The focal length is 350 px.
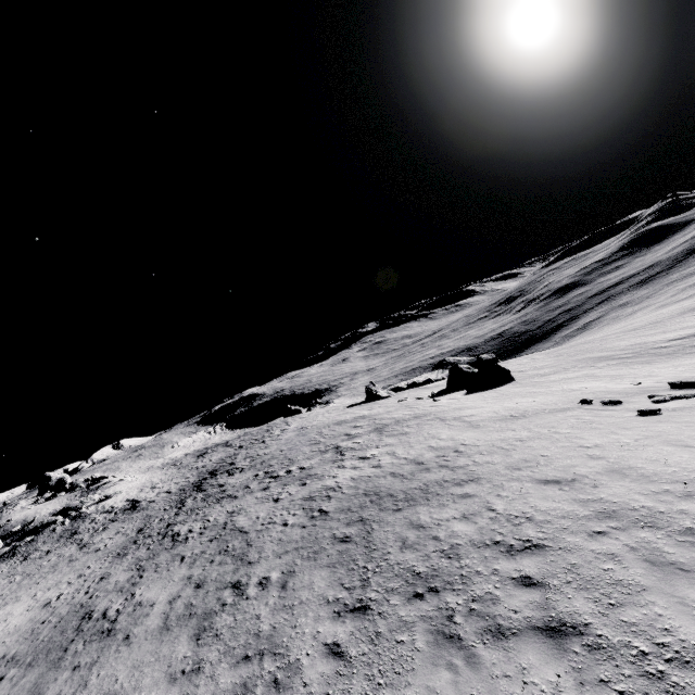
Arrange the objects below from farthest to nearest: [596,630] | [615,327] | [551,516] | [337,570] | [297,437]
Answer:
[615,327] → [297,437] → [337,570] → [551,516] → [596,630]

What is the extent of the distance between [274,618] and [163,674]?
2.82m

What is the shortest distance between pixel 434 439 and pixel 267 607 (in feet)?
35.5

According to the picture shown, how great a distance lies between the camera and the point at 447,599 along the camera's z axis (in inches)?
283

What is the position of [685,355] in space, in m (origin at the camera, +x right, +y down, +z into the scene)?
(25.63, 0.62, 26.33)

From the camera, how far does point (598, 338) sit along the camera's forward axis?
50875 millimetres

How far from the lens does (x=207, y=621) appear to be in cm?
980

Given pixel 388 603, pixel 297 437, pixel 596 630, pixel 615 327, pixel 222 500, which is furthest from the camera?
pixel 615 327

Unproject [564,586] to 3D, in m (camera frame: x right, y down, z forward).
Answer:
(4.03, 4.45, 6.46)

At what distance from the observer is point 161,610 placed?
11.6 metres

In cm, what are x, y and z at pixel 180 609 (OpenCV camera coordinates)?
(-533, 838, 1110)

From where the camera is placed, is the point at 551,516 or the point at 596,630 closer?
the point at 596,630

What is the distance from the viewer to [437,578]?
7930 mm

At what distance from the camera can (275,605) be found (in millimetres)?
9266

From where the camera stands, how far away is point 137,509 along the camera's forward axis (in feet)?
104

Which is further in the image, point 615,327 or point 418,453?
point 615,327

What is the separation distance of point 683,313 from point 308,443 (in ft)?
186

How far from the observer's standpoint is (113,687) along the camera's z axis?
8703 mm

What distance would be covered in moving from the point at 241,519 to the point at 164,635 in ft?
22.9

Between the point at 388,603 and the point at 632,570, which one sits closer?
the point at 632,570

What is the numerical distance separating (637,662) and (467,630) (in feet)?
8.24

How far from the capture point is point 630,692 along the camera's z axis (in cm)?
452

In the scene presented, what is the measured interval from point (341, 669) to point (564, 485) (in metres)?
7.27
